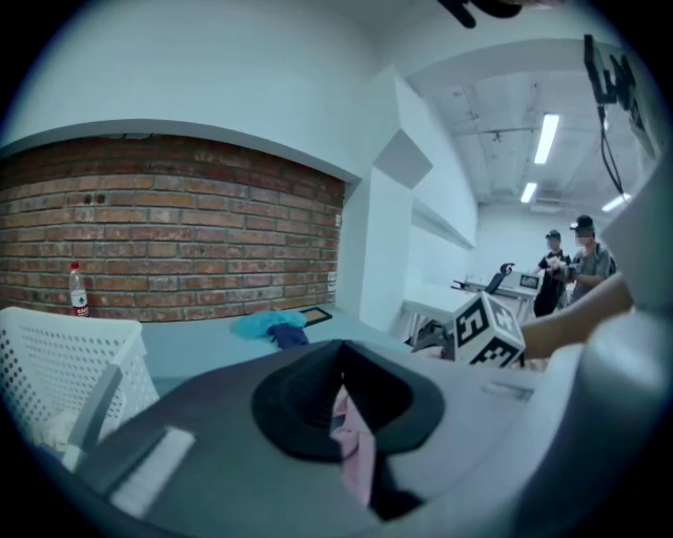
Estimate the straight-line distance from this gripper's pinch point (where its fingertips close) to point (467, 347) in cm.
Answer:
15.3

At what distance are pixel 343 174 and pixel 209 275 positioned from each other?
72.8cm

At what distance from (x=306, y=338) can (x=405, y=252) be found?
765mm

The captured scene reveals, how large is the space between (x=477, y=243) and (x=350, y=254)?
518.2 centimetres

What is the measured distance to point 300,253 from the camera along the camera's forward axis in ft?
2.401

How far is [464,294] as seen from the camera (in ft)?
3.992

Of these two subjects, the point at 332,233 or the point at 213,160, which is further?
the point at 332,233

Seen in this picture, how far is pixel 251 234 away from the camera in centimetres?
58.3

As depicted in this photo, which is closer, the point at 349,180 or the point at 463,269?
the point at 349,180

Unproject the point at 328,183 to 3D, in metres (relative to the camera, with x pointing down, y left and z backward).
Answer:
(-0.418, 0.055, -0.774)

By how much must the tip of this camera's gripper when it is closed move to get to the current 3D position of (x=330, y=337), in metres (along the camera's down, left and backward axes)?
(0.208, 0.037, -0.415)

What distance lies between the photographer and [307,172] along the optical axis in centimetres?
69.1

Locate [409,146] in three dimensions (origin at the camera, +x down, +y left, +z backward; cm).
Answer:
(-57.8, -34.8, -64.2)

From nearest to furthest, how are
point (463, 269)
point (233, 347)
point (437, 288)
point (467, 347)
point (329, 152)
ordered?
point (467, 347) < point (233, 347) < point (329, 152) < point (437, 288) < point (463, 269)

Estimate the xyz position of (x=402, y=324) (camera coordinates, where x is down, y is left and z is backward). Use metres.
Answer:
(0.448, -0.464, -1.080)

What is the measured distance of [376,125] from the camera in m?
0.634

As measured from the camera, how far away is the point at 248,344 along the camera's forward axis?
0.422 metres

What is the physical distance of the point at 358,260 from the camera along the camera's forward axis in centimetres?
76.9

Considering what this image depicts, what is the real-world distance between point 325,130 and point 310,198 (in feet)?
1.022

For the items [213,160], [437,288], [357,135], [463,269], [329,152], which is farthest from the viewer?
[463,269]

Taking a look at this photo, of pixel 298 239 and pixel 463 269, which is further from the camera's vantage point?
pixel 463 269

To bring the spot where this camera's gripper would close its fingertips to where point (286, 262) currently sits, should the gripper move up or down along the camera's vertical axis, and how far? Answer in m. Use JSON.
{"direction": "up", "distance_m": 0.059}

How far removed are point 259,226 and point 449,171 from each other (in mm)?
2382

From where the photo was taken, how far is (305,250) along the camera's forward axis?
747 millimetres

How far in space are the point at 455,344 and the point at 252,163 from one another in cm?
80.2

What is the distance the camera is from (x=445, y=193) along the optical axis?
156.9 centimetres

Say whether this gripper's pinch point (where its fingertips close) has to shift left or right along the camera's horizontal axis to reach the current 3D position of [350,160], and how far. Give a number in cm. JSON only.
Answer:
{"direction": "right", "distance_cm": 4.7}
